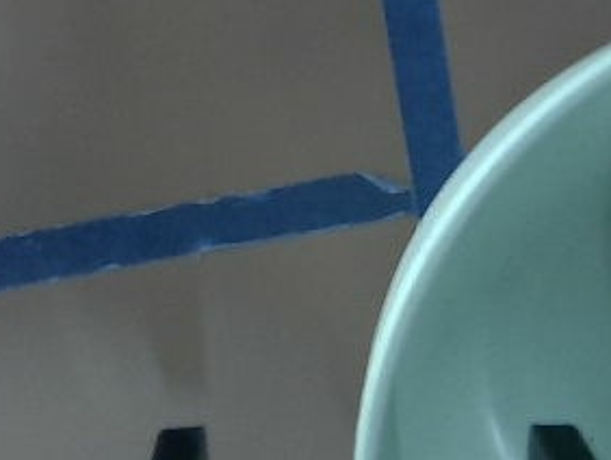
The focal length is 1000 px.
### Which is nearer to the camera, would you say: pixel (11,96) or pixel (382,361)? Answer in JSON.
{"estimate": "pixel (382,361)"}

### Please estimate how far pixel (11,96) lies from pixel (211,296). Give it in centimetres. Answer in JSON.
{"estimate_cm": 5.0}

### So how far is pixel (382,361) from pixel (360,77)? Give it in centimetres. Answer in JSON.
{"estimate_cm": 6.2}

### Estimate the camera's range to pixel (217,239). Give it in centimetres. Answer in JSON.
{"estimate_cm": 18.3}

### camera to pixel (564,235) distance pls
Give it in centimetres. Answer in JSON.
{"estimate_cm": 17.1}

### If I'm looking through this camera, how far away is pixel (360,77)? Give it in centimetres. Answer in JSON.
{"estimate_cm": 17.8}

